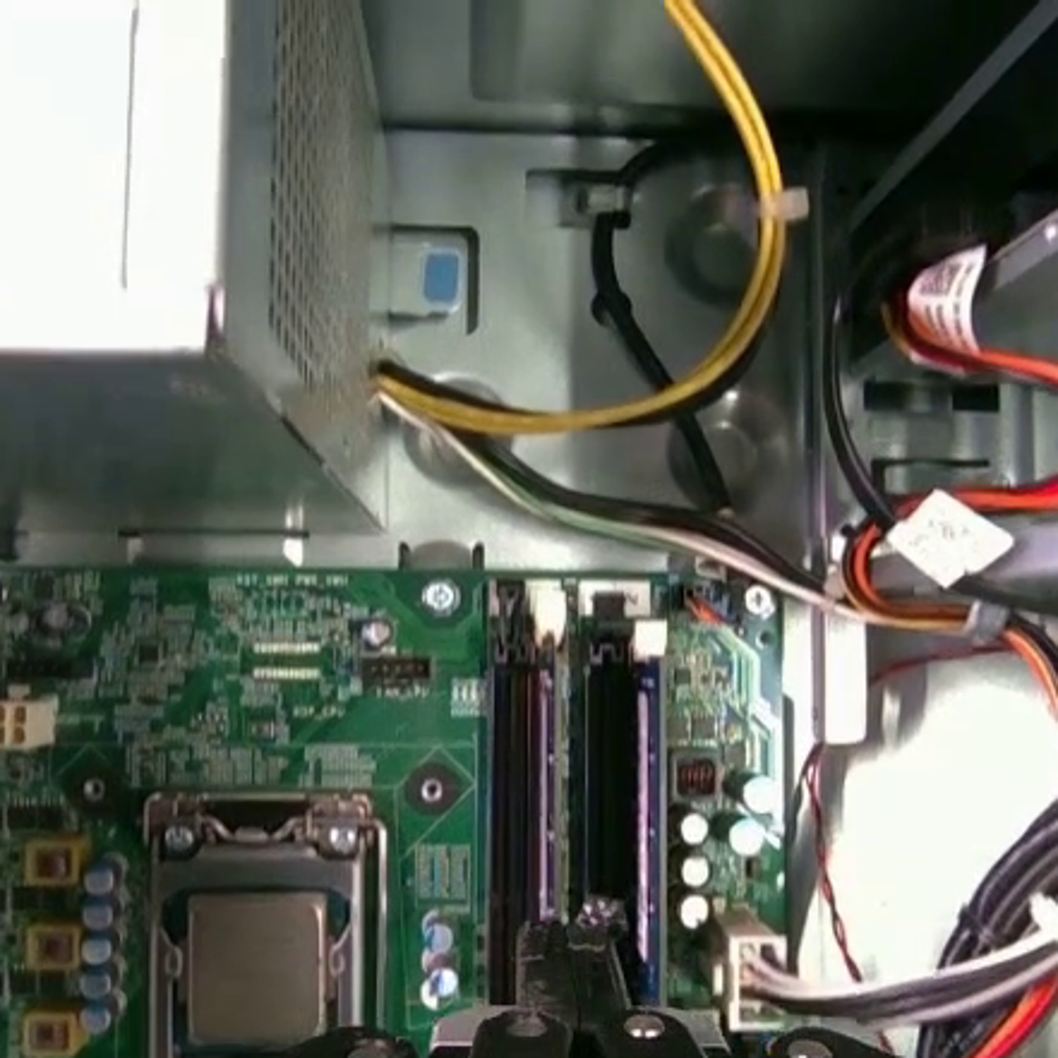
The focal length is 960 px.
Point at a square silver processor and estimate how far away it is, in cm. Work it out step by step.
Pixel: (257, 946)
Endpoints: (188, 970), (325, 970)
Apparent size = 325 - 188 = 137 px
Physical size ≈ 2.9 cm
Distance from the camera = focal length * physical size / apparent size = 960 * 2.9 / 137 = 20.3 cm
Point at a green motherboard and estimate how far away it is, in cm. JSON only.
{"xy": [113, 833], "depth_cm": 21.0}
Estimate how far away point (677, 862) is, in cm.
20.6
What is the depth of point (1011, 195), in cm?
15.9
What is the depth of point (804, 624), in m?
0.227
